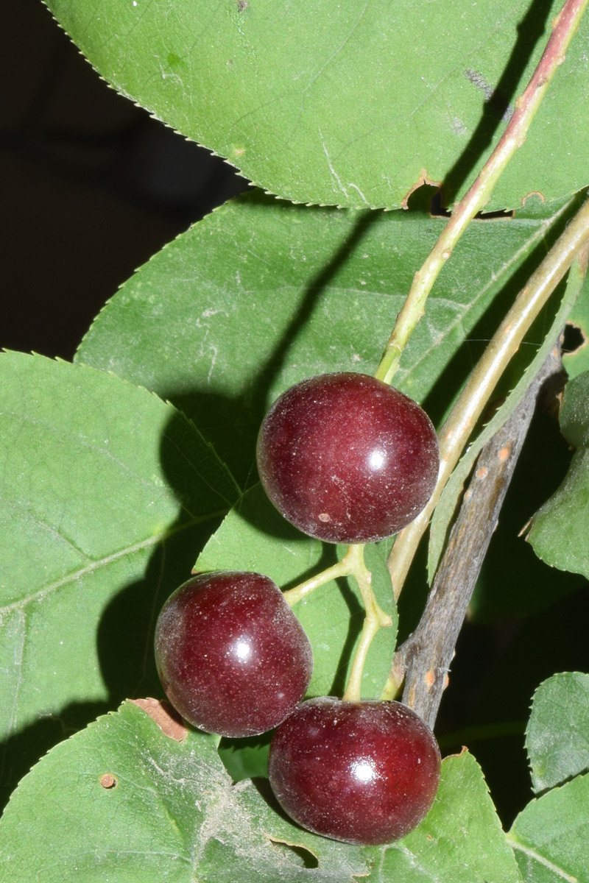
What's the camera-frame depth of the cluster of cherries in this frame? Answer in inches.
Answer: 3
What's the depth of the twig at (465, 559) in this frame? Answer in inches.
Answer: 4
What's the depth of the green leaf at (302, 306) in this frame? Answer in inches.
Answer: 4
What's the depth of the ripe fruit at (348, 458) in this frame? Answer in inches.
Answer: 3
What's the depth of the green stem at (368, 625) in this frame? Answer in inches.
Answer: 3
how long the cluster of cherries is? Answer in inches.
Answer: 1
